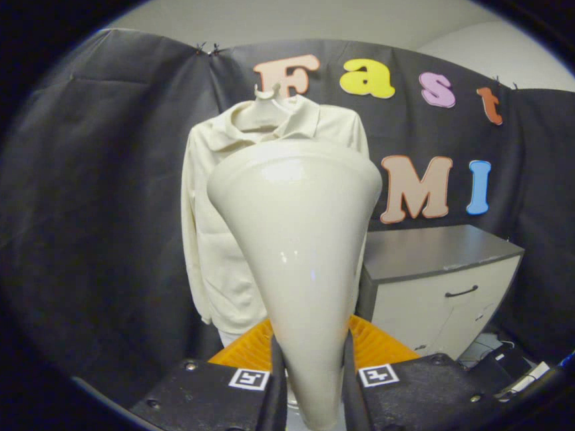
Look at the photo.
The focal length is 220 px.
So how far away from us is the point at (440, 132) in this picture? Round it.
Approx. 28 in

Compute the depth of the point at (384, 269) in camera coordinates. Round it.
Approx. 17 in

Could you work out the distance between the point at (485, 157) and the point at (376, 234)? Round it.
Approx. 31 in

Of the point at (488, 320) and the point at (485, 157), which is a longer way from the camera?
The point at (485, 157)

